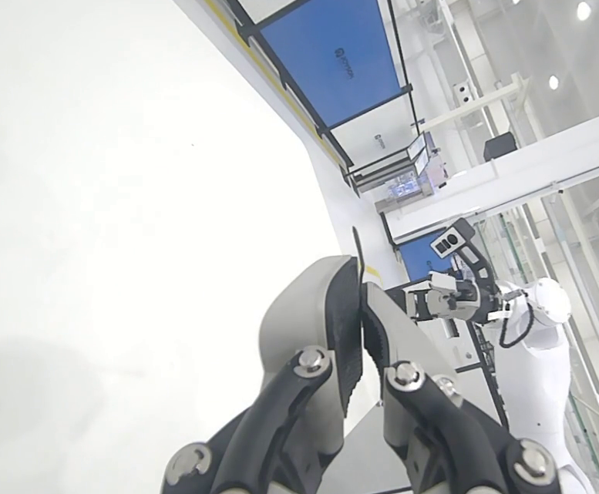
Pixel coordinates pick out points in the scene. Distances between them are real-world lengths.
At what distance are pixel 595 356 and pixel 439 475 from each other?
17.836 feet

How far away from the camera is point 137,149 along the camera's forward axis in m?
0.31

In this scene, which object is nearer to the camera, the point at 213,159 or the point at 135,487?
the point at 135,487

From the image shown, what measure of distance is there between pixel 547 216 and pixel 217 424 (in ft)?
16.27

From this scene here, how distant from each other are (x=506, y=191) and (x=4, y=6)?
341.5cm

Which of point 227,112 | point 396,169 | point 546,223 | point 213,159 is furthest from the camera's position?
point 546,223

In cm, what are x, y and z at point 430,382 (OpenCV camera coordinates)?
(3.3, 3.4, 7.8)

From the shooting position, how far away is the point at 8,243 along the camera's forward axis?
0.664 ft

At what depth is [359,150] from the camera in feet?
10.34

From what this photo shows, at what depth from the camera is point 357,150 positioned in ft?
10.33

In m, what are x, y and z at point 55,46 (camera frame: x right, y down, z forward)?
(-0.160, -0.135, 0.276)

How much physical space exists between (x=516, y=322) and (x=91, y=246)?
48.8cm

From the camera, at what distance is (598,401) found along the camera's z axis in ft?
12.09

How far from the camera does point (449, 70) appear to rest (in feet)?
13.20

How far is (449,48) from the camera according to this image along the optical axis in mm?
4021

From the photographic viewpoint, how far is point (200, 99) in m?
0.43

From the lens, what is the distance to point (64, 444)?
7.31 inches

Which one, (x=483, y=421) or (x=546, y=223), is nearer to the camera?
(x=483, y=421)

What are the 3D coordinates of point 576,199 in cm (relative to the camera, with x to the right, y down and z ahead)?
(343.4, -58.6, 374.6)

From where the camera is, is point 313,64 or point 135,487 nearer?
point 135,487

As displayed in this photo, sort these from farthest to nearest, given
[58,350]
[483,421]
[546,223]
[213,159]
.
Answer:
[546,223]
[213,159]
[58,350]
[483,421]

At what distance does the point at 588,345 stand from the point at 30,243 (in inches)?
213.11

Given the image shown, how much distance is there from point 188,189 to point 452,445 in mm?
332
